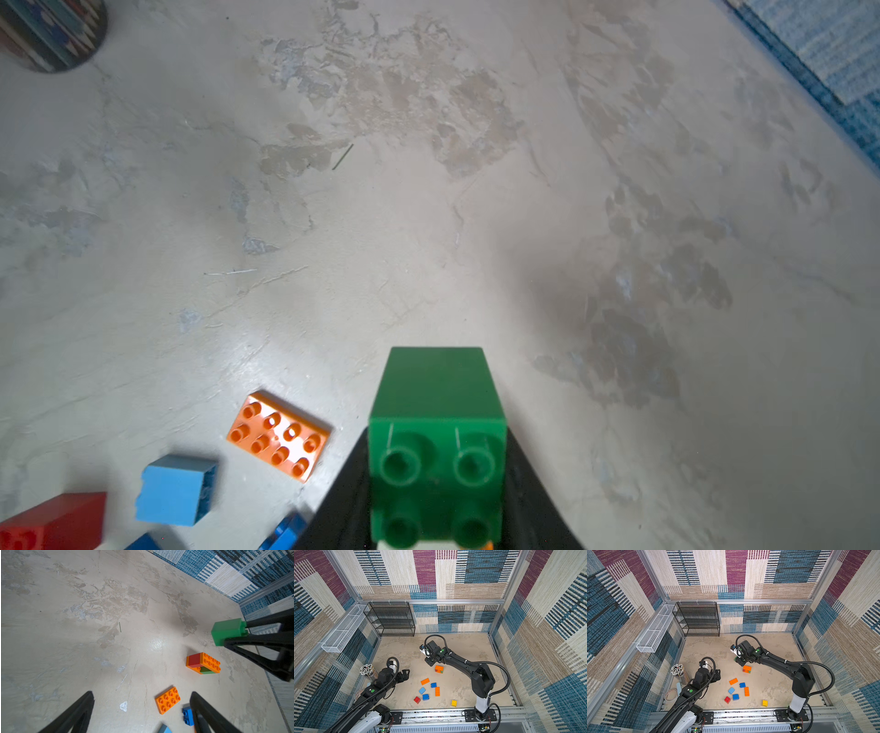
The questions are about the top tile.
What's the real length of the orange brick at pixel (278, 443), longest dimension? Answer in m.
0.06
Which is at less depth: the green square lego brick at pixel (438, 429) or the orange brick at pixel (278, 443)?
green square lego brick
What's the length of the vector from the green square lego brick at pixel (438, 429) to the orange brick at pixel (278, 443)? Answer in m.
0.20
